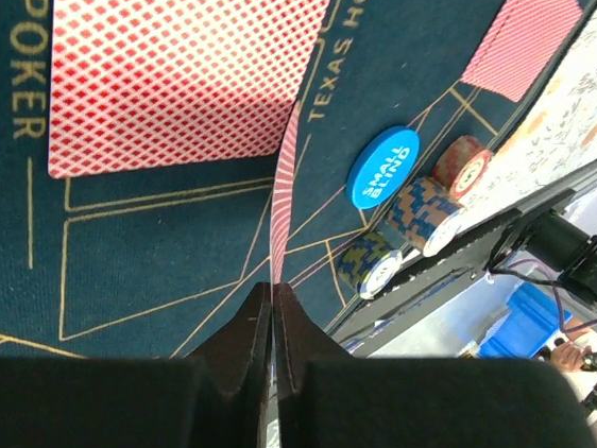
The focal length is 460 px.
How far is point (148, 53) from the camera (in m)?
0.125
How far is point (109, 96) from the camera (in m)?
0.126
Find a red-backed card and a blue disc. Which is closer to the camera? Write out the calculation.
Red-backed card: pixel (181, 44), depth ≈ 13.0 cm
Blue disc: pixel (384, 165), depth ≈ 24.0 cm
Compare the depths: 13.0 < 24.0
Answer: red-backed card
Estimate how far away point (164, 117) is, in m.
0.141
